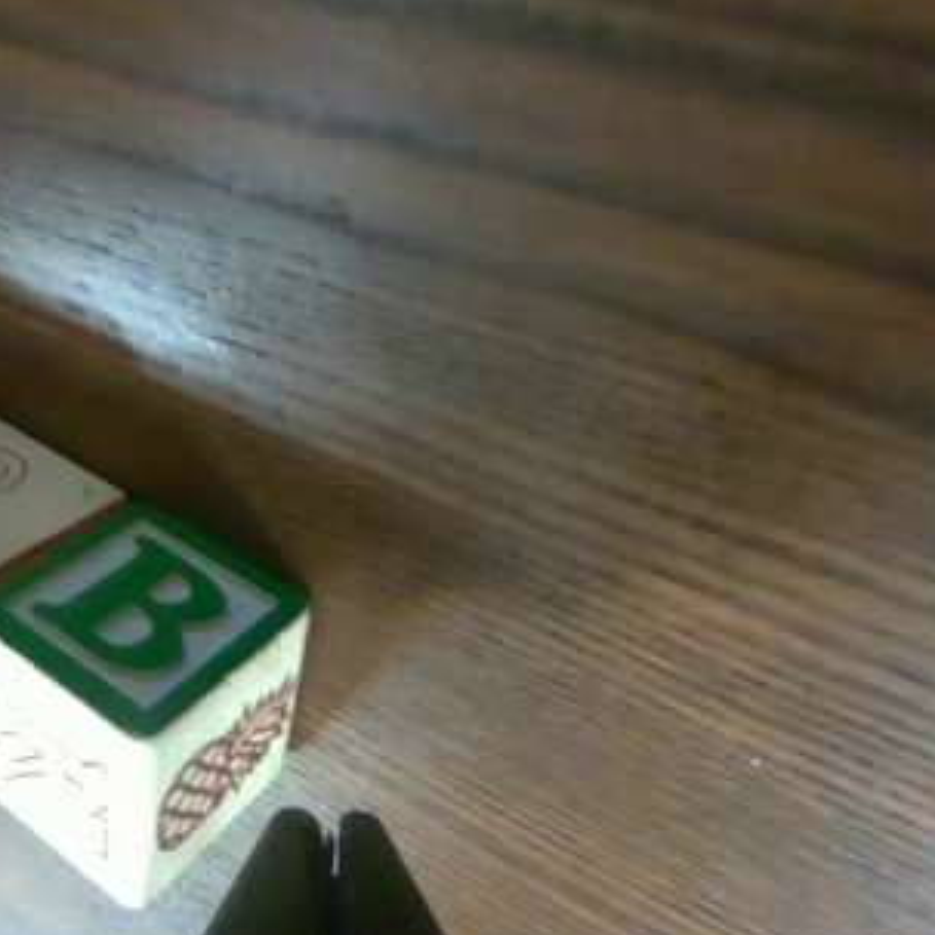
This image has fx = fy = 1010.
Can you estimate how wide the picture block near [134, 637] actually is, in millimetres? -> about 40 millimetres
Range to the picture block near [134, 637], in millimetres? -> about 111 millimetres
